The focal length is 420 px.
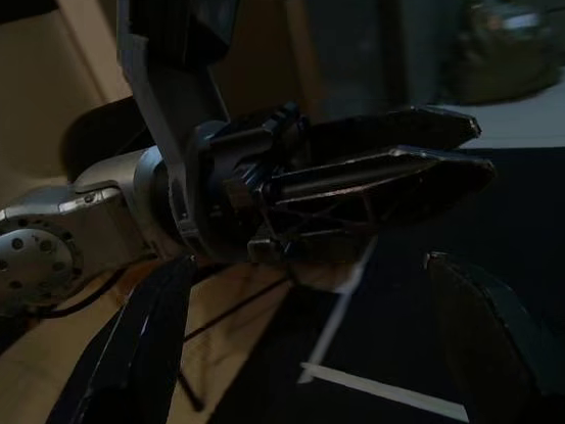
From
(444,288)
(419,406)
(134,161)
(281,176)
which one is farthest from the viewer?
(419,406)

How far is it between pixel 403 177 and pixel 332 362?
888 millimetres

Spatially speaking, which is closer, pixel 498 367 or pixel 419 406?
pixel 498 367

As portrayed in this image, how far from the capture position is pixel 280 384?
3.044ft

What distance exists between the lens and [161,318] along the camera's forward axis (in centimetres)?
8.4

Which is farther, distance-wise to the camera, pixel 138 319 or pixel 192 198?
pixel 192 198

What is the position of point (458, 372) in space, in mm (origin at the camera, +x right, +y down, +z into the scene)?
(36, 33, 85)

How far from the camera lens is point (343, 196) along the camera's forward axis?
0.131 metres

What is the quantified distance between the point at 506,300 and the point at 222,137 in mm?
115

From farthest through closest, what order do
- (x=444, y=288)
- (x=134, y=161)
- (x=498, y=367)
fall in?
(x=134, y=161), (x=444, y=288), (x=498, y=367)

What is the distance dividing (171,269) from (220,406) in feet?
3.086

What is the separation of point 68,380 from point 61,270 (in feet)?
0.561

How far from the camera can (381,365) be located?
2.987ft

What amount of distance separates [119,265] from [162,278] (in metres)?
0.126

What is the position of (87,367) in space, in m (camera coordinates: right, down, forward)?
(-0.032, 0.025, 0.068)

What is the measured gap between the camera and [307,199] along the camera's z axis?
13.7 cm

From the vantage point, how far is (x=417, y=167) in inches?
4.62

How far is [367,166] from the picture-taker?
0.126 metres

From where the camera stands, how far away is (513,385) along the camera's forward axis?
7.0 cm

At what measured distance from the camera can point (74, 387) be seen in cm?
6.4

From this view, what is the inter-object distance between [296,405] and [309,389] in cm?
4.1

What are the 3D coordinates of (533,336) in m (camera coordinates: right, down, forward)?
(0.044, 0.022, 0.073)

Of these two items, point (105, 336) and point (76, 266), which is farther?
point (76, 266)
